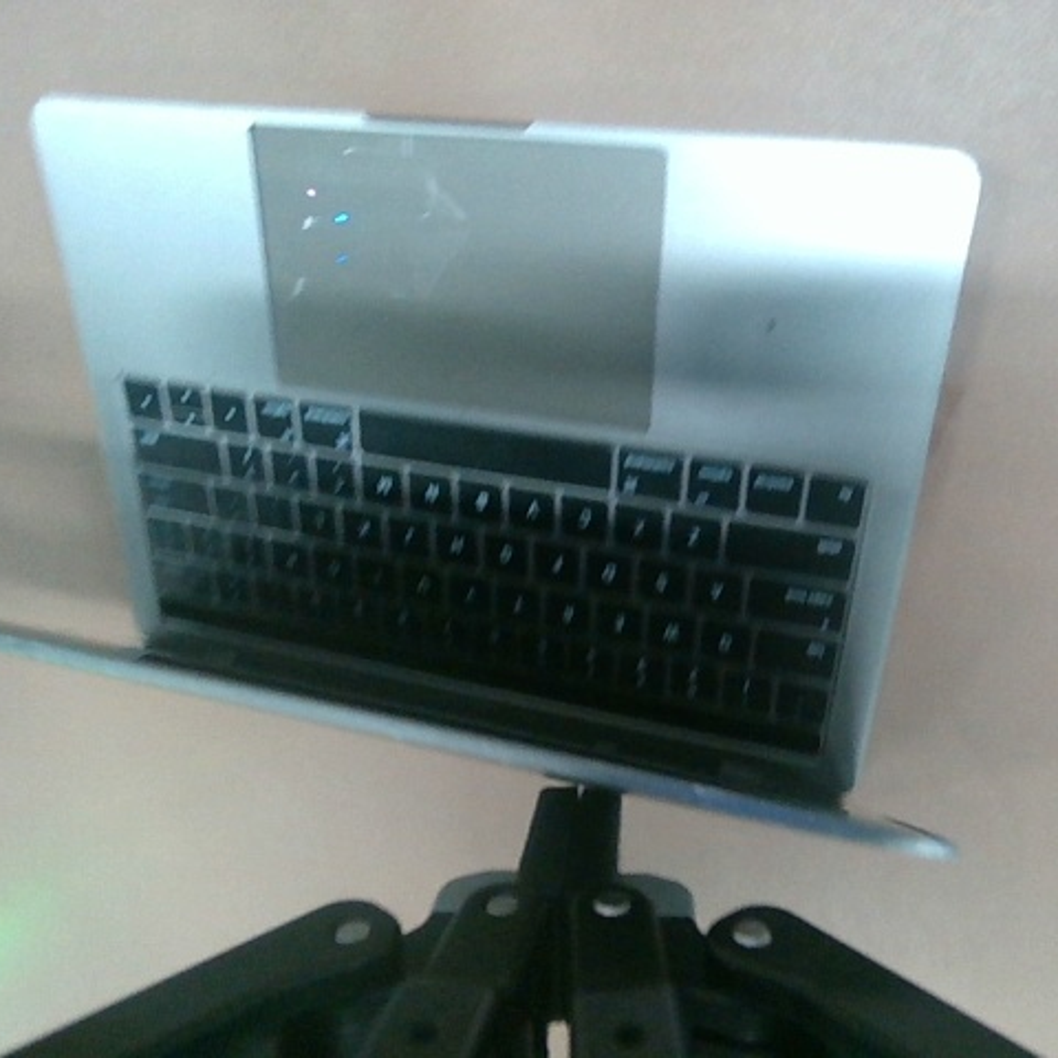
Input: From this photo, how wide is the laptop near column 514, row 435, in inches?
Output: 8.2 inches
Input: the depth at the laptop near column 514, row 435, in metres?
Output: 0.278 metres
